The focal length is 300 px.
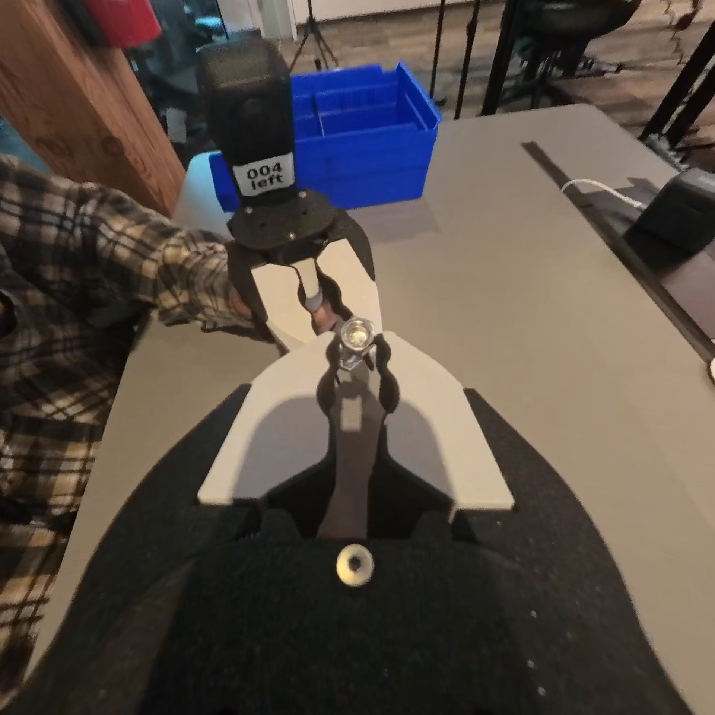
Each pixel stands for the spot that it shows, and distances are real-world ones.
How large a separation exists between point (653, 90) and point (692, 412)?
11.295 ft

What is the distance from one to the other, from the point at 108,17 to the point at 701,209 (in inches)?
32.64

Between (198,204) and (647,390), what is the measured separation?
0.621 metres

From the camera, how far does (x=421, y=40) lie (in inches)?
122.47

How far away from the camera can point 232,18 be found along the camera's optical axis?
3222 mm

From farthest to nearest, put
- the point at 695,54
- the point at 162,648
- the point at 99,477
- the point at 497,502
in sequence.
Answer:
the point at 695,54 → the point at 99,477 → the point at 497,502 → the point at 162,648

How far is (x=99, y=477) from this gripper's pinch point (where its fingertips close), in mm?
286

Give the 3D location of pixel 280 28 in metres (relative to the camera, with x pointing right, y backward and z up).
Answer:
(-0.874, -3.392, 3.725)

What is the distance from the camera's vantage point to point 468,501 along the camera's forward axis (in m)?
0.063

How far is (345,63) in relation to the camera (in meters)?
2.918

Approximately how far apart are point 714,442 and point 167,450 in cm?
47.2

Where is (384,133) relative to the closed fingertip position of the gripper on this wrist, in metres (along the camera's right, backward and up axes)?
(0.032, -0.210, 0.255)

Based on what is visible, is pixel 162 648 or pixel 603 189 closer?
pixel 162 648

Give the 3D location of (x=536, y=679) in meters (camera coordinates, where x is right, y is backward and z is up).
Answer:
(0.023, -0.039, -0.041)

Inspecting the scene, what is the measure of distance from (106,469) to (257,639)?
319 mm

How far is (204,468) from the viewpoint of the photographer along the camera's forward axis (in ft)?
0.225

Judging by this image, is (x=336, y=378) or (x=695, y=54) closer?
(x=336, y=378)

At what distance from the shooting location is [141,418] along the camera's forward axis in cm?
29.5

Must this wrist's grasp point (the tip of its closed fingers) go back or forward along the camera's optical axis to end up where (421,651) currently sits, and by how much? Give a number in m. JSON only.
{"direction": "back", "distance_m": 0.103}

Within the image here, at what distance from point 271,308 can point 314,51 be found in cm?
434.4

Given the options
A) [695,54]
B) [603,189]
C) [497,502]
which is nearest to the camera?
[497,502]

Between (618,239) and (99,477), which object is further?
(618,239)

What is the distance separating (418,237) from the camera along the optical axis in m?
0.404

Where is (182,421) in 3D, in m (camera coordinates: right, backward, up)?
(-0.169, -0.290, -0.062)

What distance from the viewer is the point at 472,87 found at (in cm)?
246.1

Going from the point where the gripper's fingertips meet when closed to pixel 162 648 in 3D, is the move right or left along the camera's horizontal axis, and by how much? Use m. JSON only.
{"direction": "left", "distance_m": 0.026}

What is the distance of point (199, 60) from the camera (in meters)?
0.142
